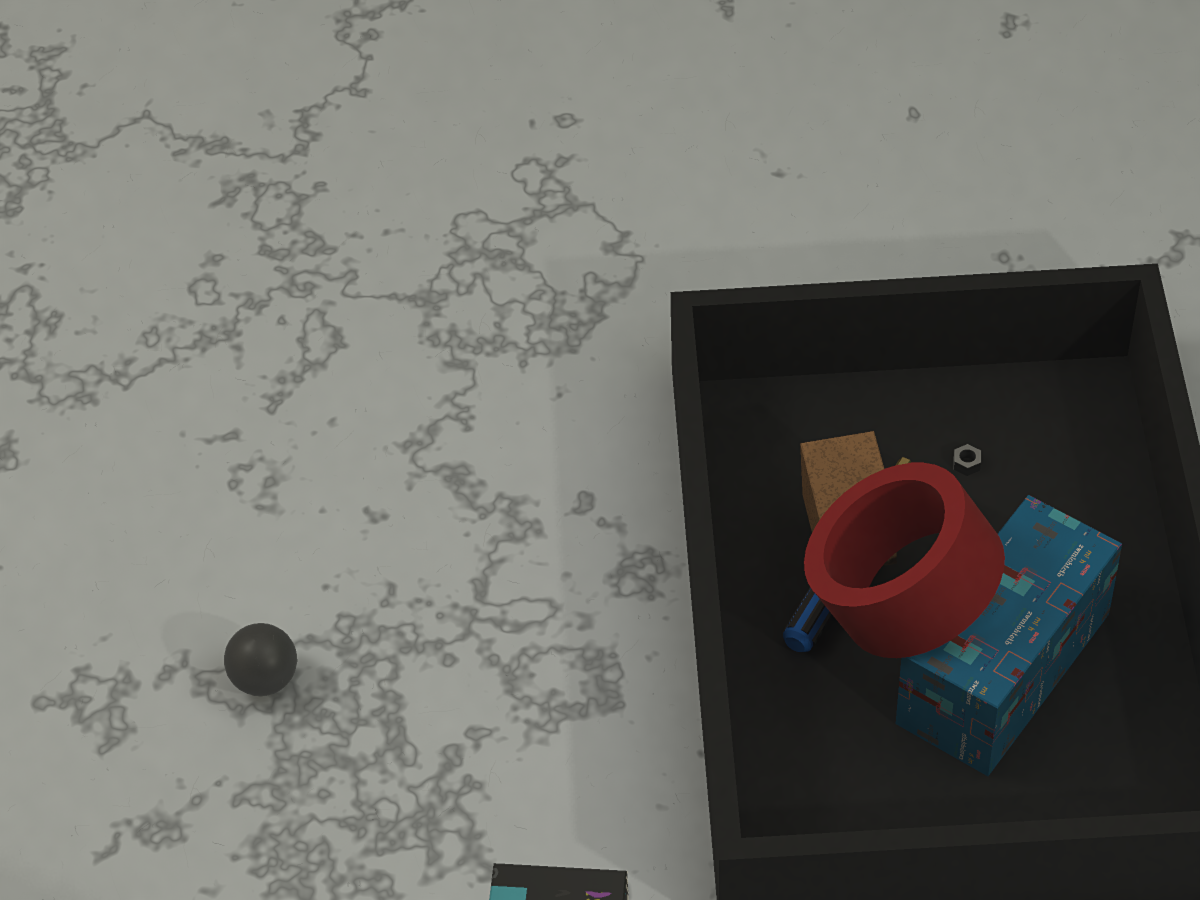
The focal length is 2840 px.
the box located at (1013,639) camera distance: 157 centimetres
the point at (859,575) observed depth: 161 centimetres
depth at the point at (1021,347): 178 centimetres
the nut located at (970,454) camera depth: 174 centimetres
